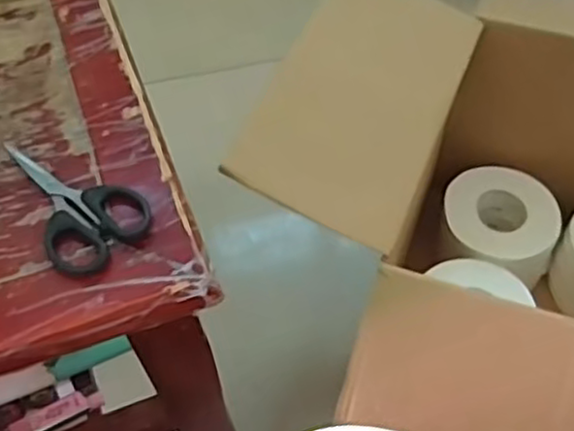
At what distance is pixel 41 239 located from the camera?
1.413ft

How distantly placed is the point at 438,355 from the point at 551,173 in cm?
38.5

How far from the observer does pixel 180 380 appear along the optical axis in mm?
527

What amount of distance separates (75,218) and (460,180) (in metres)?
0.492

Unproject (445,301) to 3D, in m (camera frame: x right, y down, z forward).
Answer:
(0.121, 0.065, 0.532)

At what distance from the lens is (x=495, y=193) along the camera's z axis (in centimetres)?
80.0

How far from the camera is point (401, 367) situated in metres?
0.535

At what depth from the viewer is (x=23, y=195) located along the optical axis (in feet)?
1.490

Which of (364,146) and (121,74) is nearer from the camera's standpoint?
(121,74)

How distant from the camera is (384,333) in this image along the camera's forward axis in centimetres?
53.8

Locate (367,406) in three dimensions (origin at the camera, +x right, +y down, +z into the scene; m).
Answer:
(0.062, 0.146, 0.533)

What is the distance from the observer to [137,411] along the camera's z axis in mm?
589

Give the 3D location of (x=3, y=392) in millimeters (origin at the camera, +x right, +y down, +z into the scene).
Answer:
(-244, 152, 594)

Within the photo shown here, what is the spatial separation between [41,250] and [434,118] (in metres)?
0.365

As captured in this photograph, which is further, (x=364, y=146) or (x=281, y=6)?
(x=281, y=6)

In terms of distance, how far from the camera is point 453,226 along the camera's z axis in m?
0.783

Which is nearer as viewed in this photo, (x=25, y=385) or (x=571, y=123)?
(x=25, y=385)

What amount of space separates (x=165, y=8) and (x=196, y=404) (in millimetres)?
682

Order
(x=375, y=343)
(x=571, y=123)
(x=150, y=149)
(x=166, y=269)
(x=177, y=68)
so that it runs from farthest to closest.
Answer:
(x=177, y=68) → (x=571, y=123) → (x=375, y=343) → (x=150, y=149) → (x=166, y=269)

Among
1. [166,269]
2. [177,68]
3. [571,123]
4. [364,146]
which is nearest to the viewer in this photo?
[166,269]

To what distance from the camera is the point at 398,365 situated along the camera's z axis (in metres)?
0.535

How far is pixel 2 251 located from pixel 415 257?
547 millimetres

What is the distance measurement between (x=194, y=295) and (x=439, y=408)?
0.740 feet
